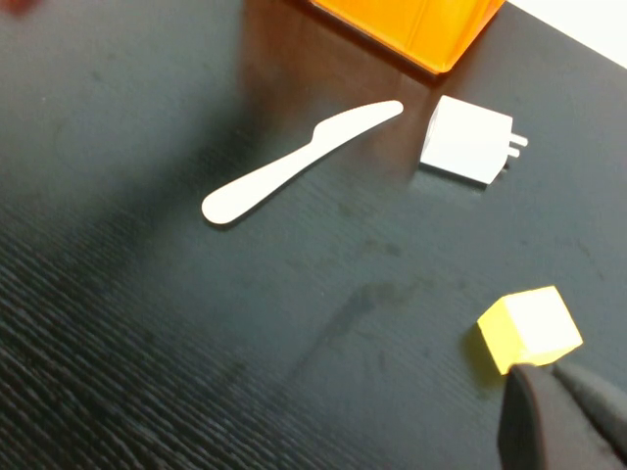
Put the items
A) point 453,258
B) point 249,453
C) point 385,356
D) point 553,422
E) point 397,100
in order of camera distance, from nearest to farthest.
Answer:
point 553,422
point 249,453
point 385,356
point 453,258
point 397,100

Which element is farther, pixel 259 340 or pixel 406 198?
pixel 406 198

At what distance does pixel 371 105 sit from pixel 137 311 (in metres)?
0.226

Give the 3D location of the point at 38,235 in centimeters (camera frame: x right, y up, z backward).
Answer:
(-15.5, 0.7, -34.1)

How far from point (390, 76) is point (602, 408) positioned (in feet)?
1.286

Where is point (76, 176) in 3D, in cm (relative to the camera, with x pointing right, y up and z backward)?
(-14.3, 4.3, -36.4)

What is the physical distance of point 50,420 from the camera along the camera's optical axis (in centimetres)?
29.3

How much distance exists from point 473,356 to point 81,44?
0.335 meters

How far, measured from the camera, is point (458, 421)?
0.328 metres

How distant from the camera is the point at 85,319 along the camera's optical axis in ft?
1.052

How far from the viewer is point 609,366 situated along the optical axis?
36.3 cm

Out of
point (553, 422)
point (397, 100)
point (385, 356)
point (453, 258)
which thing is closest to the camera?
point (553, 422)

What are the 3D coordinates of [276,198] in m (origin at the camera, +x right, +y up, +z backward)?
(-0.022, 0.032, -0.381)

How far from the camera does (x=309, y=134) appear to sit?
16.24 inches

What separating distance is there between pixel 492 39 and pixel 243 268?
30.3 cm

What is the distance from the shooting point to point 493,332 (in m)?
0.346

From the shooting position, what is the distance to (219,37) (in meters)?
0.444

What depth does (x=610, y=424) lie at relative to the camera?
0.306 feet

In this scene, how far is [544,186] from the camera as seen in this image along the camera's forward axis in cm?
42.6

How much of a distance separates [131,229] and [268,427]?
14.1 cm

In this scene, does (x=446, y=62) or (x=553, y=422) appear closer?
(x=553, y=422)

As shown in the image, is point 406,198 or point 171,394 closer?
point 171,394

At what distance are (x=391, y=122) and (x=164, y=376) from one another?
0.240 m
